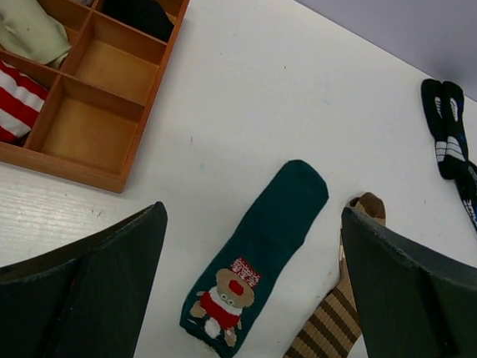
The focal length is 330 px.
The gripper's remaining advance to be level with the red-and-white striped roll located at 17,109 is 150 mm.
Taken left-right from the claw, the red-and-white striped roll located at 17,109 is located 225 mm left.
The range from the camera to the wooden tray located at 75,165 is 305 mm.
The approach depth from the fingertips to the dark green sock is about 111 mm.
Along the gripper's pointing direction, the cream roll located at 29,26 lies ahead of the fingertips by 228 mm.
